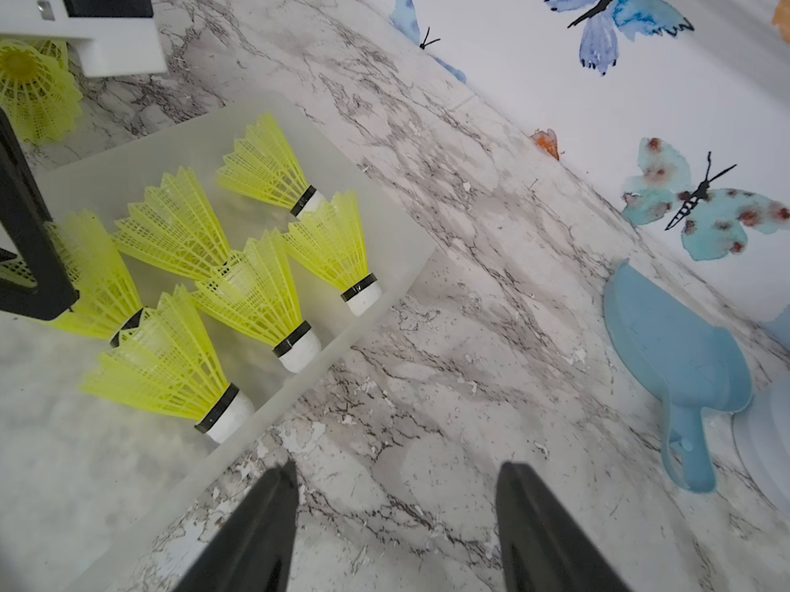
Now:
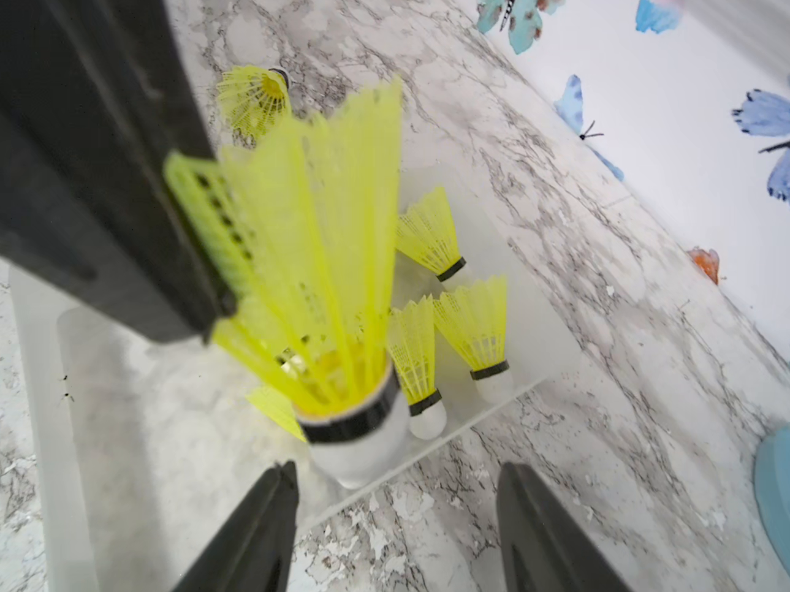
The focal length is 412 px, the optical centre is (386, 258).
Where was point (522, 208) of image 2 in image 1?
[372, 126]
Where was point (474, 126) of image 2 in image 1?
[309, 52]
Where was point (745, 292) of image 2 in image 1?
[581, 160]
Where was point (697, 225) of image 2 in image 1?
[534, 110]
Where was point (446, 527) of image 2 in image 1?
[341, 445]
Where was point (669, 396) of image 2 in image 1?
[529, 266]
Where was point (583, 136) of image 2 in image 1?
[422, 45]
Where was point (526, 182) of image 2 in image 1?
[373, 100]
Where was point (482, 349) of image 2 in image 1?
[345, 269]
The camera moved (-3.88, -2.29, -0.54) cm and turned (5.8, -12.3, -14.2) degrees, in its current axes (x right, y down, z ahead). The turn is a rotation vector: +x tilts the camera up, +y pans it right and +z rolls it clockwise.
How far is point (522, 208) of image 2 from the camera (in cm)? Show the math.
In image 1: (372, 126)
Lens distortion: small, but non-square pixels can throw off triangulation
Depth ~ 41.8 cm
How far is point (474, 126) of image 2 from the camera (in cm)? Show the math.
In image 1: (309, 52)
Lens distortion: small, but non-square pixels can throw off triangulation
Depth ~ 46.9 cm
